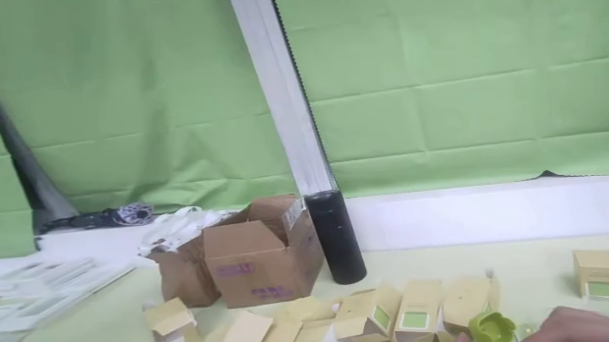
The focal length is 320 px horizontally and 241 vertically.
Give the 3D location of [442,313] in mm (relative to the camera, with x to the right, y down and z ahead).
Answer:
(176, 244, 380)

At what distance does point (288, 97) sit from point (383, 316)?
0.561 meters

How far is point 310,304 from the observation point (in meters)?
0.492

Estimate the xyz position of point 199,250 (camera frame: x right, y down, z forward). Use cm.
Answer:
(-17.6, 18.6, 62.9)

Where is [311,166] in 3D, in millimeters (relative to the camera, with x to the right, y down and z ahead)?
(21, -16, 741)

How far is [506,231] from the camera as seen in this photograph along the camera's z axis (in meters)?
0.609

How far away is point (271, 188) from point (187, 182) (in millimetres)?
239

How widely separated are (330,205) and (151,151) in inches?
23.82

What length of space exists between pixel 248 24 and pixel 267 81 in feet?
0.471

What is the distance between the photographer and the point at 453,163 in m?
0.662

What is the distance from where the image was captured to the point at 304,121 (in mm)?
708

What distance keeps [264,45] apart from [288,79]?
97mm

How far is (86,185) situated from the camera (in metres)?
1.059

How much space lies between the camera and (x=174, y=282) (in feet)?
2.199

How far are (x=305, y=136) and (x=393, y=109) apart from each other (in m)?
0.209

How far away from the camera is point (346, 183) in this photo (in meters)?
0.772

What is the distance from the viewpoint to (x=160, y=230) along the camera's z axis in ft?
2.324

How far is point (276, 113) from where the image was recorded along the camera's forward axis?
0.725m
